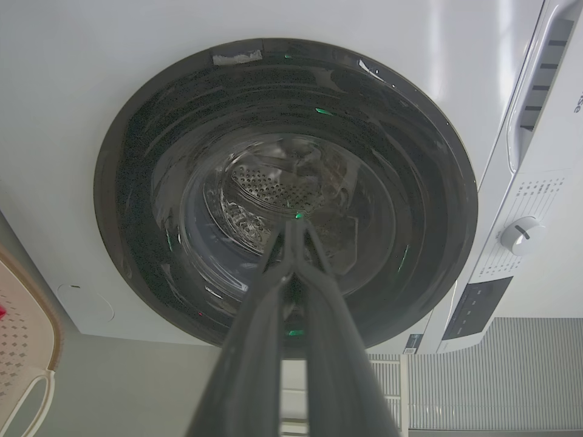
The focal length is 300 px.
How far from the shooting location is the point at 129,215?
400mm

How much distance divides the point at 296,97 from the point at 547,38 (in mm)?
270

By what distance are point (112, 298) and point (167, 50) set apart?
0.455 metres

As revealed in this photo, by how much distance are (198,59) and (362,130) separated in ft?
0.606

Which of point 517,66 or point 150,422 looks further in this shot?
point 150,422

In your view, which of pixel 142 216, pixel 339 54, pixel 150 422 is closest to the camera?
pixel 339 54

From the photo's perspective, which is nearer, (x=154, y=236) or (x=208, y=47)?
(x=208, y=47)

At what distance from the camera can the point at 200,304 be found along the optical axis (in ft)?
1.631

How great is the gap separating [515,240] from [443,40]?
0.991 feet

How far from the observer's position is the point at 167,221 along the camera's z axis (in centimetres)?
41.7

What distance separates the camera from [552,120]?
336 mm

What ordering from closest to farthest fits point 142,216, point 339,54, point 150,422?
point 339,54 → point 142,216 → point 150,422

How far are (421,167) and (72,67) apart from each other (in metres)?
0.419

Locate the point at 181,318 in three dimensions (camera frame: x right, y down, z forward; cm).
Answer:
(-18.2, 16.5, 50.1)

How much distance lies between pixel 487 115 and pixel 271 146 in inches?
10.33

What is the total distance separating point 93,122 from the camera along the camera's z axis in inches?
14.48

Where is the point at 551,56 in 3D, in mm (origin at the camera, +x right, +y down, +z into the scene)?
(280, -175, 295)

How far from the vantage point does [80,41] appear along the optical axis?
1.041 ft

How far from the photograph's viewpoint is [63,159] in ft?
1.325

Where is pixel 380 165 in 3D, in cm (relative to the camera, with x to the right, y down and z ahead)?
(10.8, -6.5, 35.6)

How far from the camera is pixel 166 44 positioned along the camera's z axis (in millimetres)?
309

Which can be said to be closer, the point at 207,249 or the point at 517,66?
the point at 517,66

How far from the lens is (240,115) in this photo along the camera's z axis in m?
0.327
